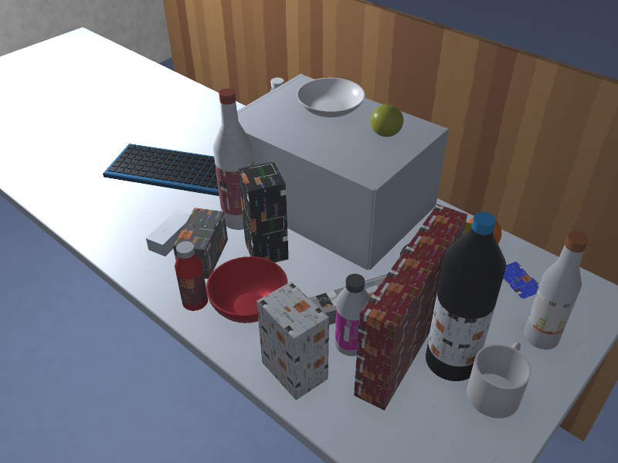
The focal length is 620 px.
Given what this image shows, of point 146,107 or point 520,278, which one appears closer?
point 520,278

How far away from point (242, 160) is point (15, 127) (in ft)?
2.530

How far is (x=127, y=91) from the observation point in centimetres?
176.0

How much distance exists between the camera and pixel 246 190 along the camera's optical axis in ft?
3.669

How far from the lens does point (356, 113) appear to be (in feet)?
4.210

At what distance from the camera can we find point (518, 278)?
3.921 ft

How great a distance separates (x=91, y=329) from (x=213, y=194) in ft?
3.898

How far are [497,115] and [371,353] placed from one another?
35.60 inches

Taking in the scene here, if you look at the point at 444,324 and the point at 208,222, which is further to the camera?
the point at 208,222

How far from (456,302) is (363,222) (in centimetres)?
29.2

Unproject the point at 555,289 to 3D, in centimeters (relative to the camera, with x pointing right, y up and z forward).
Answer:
(38.8, -9.2, 98.0)

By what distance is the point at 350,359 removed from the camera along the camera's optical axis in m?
1.054

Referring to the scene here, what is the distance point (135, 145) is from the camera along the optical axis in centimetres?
152.2

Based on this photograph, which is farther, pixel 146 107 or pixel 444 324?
pixel 146 107

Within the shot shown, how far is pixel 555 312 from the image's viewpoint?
1.007 m

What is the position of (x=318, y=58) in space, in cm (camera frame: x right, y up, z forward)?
(3.0, 53.1, 190.5)

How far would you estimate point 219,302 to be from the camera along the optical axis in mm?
1129

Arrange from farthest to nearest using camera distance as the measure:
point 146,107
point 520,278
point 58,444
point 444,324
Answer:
point 58,444
point 146,107
point 520,278
point 444,324

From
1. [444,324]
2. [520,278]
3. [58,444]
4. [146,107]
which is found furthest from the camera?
[58,444]

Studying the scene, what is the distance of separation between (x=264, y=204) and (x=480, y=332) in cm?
43.7

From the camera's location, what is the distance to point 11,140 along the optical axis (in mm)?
1575

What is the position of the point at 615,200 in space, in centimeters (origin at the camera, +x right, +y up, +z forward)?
(72.5, 7.4, 147.5)

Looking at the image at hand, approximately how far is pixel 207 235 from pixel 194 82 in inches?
30.21
